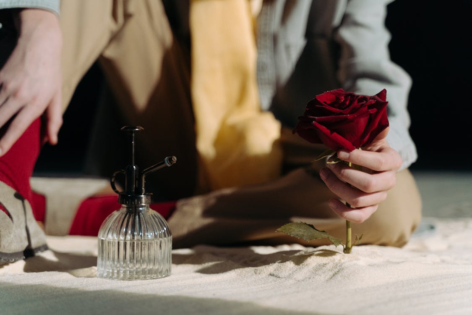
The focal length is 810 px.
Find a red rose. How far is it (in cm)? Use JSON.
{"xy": [343, 119], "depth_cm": 78.0}
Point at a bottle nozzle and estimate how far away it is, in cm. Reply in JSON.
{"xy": [155, 168], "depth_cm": 84.2}
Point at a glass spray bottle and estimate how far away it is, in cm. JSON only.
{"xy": [135, 228], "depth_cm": 84.0}
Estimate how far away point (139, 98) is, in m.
1.237
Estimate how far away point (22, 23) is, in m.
0.935
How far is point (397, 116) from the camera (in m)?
0.999
